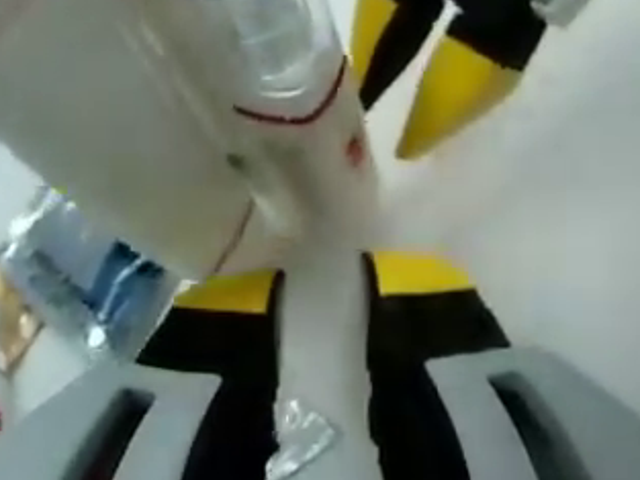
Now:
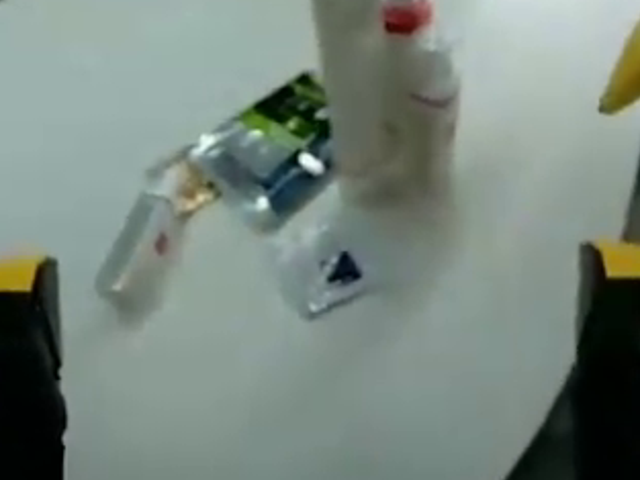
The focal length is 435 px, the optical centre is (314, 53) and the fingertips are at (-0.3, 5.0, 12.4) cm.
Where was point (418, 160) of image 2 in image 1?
[304, 211]
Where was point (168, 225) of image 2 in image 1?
out of view
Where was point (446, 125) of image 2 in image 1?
[343, 137]
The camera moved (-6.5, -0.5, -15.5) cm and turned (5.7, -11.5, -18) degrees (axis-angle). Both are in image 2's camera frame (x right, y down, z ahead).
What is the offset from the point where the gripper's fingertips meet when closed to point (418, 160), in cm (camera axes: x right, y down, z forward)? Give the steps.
Same point in image 1: (304, 211)
Lens distortion: small
With the camera's turn undone = (304, 211) rotated by (-5.7, 11.5, 18) degrees = (334, 265)
Shift in y = 265 − 160 = 105 px
Pixels from centre = 265 − 53 = 212 px
Depth = (focal length × move down − pixels from centre × move ahead) ÷ shift = (435 × (-0.5) − 212 × (-15.5)) ÷ 105 = (-217.5 − (-3286)) ÷ 105 = 3068.5 ÷ 105 = 29.2 cm
Right of the camera ≈ 7.3 cm
Down from the camera ≈ 7.5 cm
Offset = (right, down, depth) − fingertips = (7.3, 7.5, 29.2) − (-0.3, 5.0, 12.4) = (7.6, 2.5, 16.8) cm
Would the fingertips close on that exact spot? no
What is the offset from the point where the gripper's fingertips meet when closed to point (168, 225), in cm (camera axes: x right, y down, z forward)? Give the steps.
Same point in image 1: out of view, so can't triangulate
Depth by eye ≈ 28.3 cm
Right of the camera ≈ -10.5 cm
Down from the camera ≈ 12.3 cm
Offset = (right, down, depth) − fingertips = (-10.5, 12.3, 28.3) − (-0.3, 5.0, 12.4) = (-10.2, 7.3, 15.9) cm
Would the fingertips close on that exact spot? no
